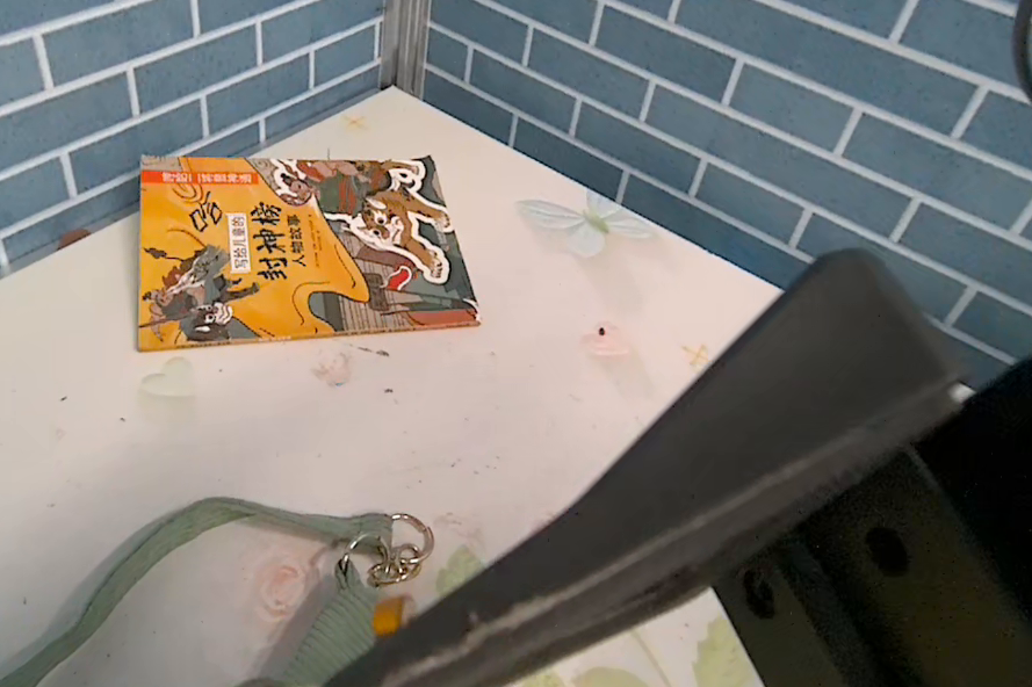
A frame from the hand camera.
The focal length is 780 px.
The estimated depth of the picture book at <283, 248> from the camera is 22in.
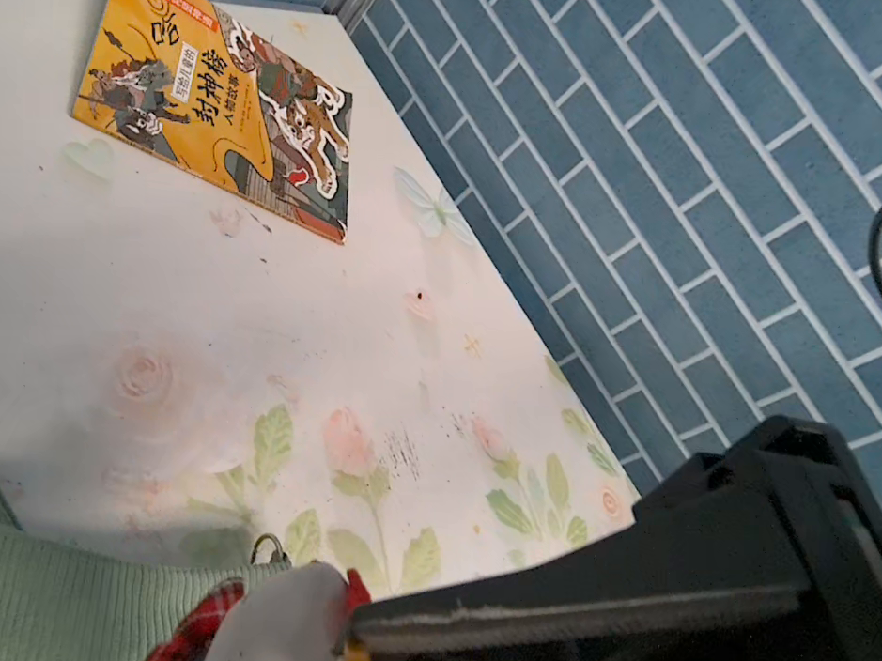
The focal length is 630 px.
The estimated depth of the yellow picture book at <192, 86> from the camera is 20in.
